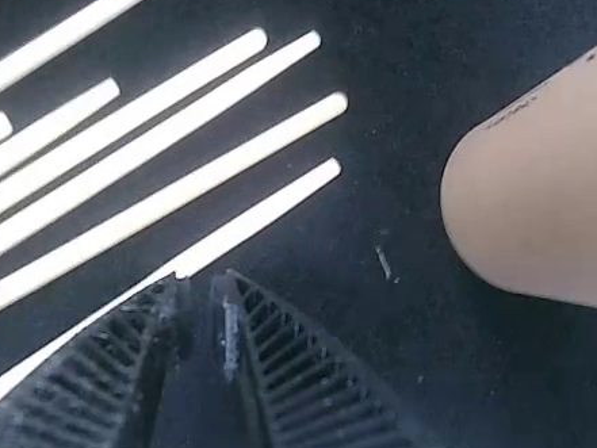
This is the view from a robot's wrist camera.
Along the viewing direction, how far away is the tan paper cup at (577, 191)? Answer in a sentence. Answer: The depth is 11.4 centimetres.
What's the depth to pixel (424, 165)? Answer in a sentence. Answer: It's 17.2 centimetres away.
Is pixel (313, 16) further back in the scene than pixel (96, 349)? Answer: yes
Which one is farther, camera-wise: pixel (118, 123) or pixel (339, 385)? Answer in a sentence. Answer: It's pixel (118, 123).
Distance, pixel (57, 422) to the tan paper cup at (577, 191)? Tell me briefly. Answer: About 9.5 centimetres apart.
